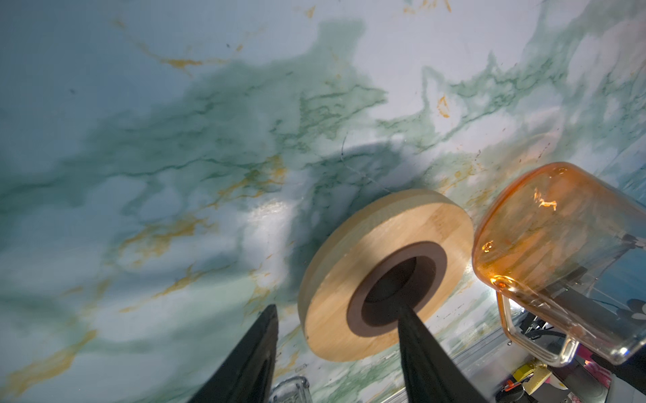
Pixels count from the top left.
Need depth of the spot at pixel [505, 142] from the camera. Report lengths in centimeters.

around 14.3 centimeters

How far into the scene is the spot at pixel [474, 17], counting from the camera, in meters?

around 0.095 meters

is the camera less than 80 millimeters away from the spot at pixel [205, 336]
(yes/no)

no

